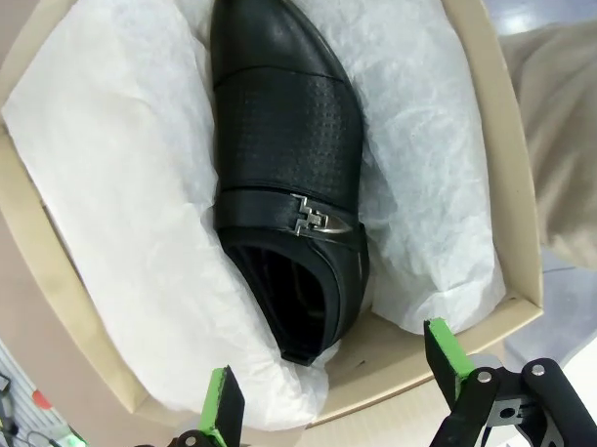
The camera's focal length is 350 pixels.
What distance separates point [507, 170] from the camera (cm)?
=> Roughly 23.0 centimetres from the viewpoint.
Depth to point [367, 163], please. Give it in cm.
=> That's 23.4 centimetres.
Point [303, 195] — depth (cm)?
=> I'd estimate 20.3 centimetres.
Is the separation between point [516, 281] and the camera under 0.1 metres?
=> Nope
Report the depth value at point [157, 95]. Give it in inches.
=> The depth is 7.1 inches.
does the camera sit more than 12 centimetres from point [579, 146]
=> Yep
